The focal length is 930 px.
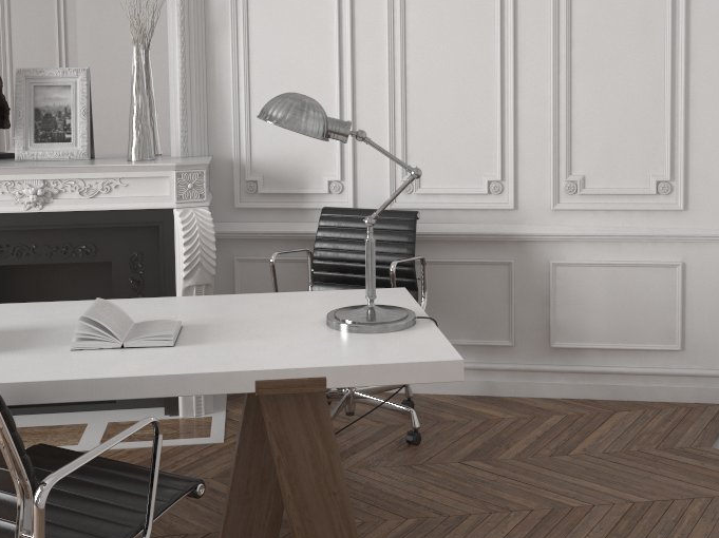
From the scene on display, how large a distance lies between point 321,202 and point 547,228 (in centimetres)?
107

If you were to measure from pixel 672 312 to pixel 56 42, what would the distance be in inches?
123

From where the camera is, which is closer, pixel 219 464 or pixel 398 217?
pixel 219 464

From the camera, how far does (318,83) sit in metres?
4.37

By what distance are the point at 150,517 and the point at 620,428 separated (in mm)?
2546

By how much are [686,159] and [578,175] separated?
19.2 inches

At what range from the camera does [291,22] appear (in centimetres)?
434

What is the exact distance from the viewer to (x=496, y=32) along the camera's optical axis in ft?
13.8

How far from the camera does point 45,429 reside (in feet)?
13.6

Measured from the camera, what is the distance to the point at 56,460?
2363 mm

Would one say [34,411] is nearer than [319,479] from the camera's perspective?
No

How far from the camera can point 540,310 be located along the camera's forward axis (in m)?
4.42

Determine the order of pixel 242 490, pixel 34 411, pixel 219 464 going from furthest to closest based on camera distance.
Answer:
pixel 34 411 → pixel 219 464 → pixel 242 490

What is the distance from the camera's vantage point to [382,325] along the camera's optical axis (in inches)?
107

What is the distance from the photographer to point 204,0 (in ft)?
14.4

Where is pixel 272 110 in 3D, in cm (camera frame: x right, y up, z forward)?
(-25, 46, 266)

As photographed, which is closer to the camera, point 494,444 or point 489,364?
point 494,444

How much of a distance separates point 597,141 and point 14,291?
282cm

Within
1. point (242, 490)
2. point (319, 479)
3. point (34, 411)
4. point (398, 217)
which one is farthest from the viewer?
point (34, 411)

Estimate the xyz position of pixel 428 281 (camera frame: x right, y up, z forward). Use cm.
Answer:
(33, -5, 446)

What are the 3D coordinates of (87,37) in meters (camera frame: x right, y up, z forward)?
(-1.28, 1.09, 4.30)

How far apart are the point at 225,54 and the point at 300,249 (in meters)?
1.05

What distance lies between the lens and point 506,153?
430 cm
